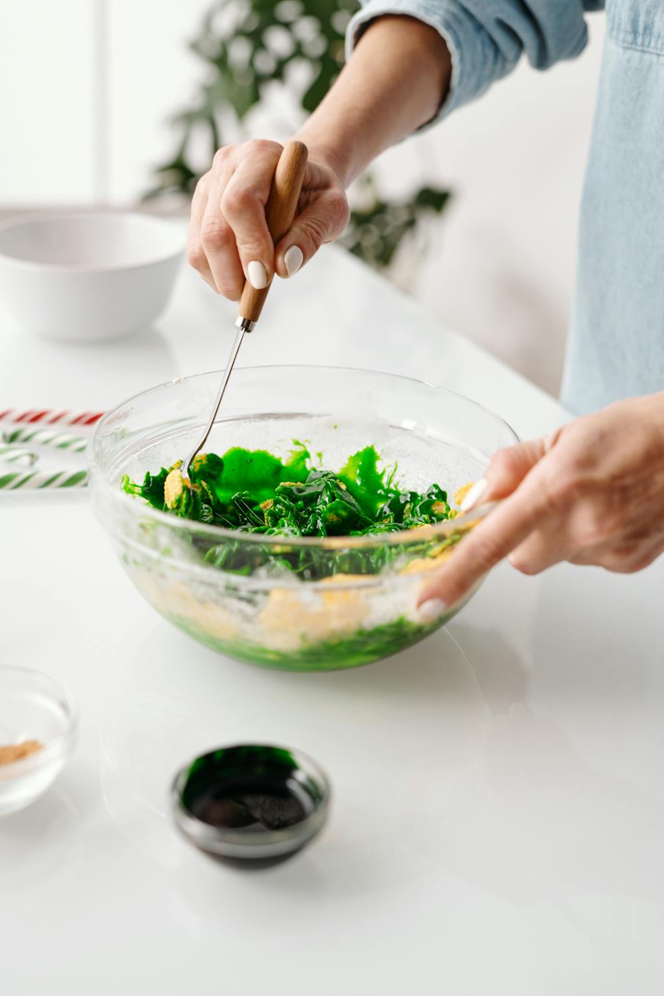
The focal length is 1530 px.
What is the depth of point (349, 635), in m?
0.760
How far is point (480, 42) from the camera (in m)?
1.132
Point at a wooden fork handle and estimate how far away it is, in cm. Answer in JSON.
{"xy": [276, 219], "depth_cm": 92.0}
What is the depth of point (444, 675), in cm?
82.5
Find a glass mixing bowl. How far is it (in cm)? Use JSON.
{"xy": [341, 564], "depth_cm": 77.7}
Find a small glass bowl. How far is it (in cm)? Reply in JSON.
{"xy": [240, 778], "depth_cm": 69.0}
